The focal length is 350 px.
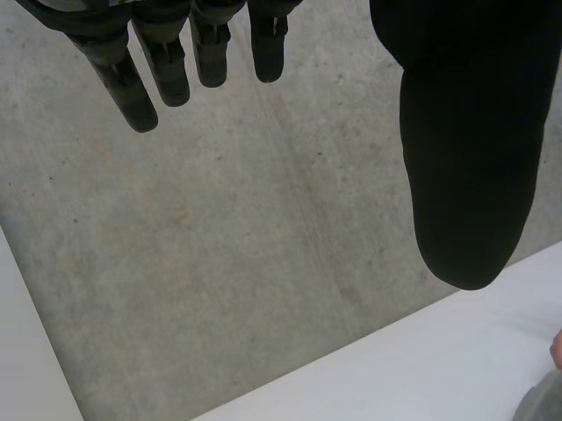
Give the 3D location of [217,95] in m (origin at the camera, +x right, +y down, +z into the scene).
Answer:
(-0.137, -0.252, 0.730)

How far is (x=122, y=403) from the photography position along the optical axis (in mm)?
692

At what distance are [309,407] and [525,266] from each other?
0.623 metres

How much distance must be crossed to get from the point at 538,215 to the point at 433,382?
0.585 m

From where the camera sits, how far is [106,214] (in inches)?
27.13

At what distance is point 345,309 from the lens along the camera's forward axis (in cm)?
78.1

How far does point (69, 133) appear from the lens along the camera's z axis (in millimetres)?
678

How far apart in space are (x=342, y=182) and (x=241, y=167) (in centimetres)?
23.0

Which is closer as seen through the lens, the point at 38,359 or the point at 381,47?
the point at 38,359

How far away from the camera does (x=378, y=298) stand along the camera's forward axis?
2.612 ft

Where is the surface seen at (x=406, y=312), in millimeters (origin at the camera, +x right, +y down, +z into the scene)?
(292, 234, 808)

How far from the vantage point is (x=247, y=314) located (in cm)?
73.9

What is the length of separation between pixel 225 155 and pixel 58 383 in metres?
0.539

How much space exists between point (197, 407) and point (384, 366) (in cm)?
39.6

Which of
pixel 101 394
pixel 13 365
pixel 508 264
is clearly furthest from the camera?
pixel 508 264

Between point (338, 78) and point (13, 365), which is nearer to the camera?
point (13, 365)

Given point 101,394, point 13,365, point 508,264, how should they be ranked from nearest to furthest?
point 13,365
point 101,394
point 508,264

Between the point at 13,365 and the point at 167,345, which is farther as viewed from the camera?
the point at 167,345

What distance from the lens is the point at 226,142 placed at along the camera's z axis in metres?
0.733

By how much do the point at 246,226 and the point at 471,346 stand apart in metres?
0.486

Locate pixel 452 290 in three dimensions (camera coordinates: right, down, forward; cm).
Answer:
(41.3, 18.8, 82.9)

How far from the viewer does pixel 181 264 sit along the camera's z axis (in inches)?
28.13

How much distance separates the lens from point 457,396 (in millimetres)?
523
